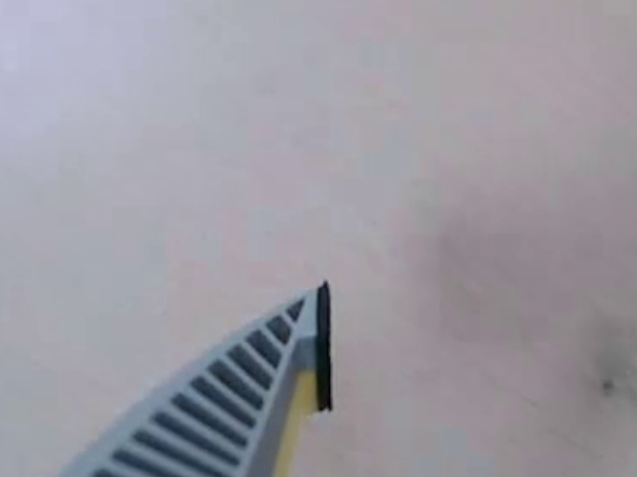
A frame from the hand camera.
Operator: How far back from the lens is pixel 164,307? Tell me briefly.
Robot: The z-distance from the camera to pixel 164,307 is 15.9 centimeters.
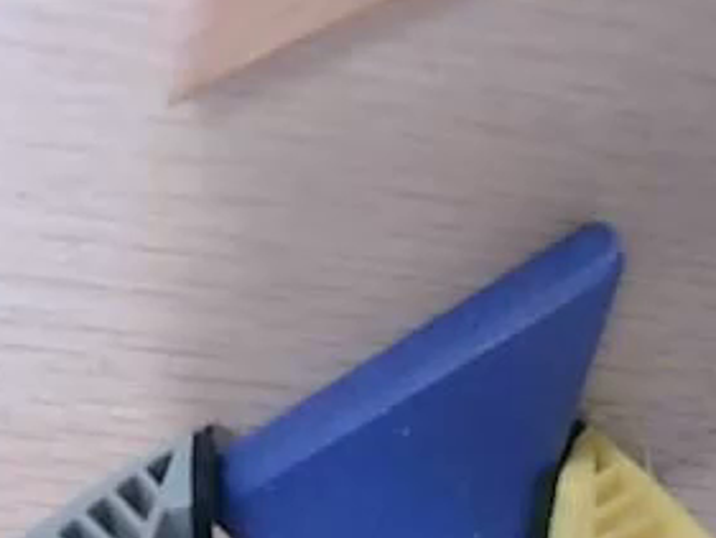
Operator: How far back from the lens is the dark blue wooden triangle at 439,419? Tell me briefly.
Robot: The z-distance from the camera to the dark blue wooden triangle at 439,419 is 10.7 centimeters.
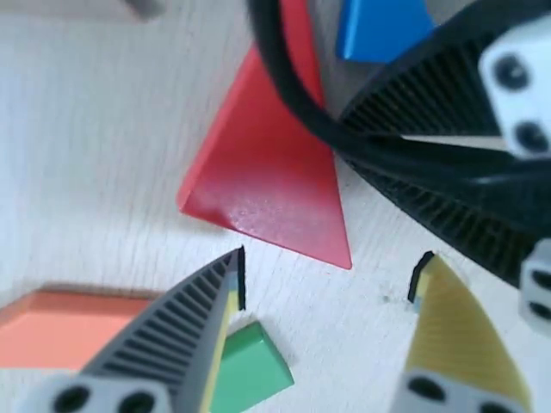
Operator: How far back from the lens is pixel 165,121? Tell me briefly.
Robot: The z-distance from the camera to pixel 165,121 is 11.0 centimeters.
